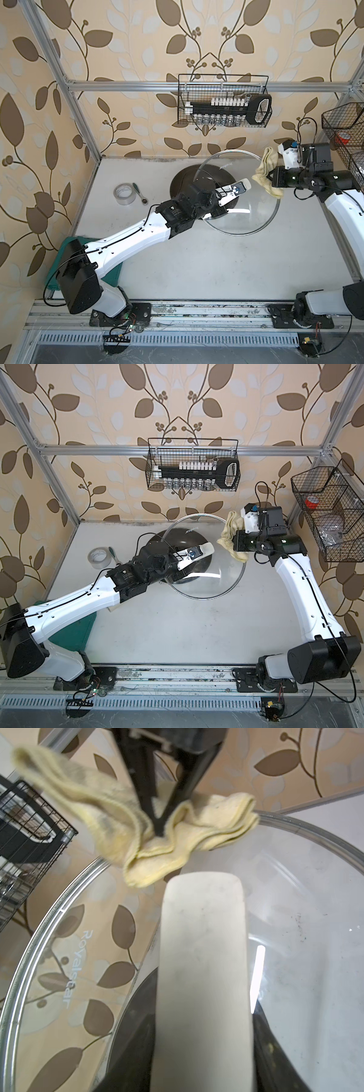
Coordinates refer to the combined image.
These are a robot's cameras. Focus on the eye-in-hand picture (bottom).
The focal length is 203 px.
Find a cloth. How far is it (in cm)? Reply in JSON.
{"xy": [196, 832], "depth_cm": 15.5}
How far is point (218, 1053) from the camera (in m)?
0.070
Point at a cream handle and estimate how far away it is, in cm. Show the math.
Position in the image: (202, 964)
Opposite edges: (157, 981), (249, 981)
Size in pixels = 249 - 157 = 92 px
Real size: about 3.5 cm
Depth = focal length * real size / size in pixels = 203 * 3.5 / 92 = 7.7 cm
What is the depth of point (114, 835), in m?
0.147
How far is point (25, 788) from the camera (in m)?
0.282
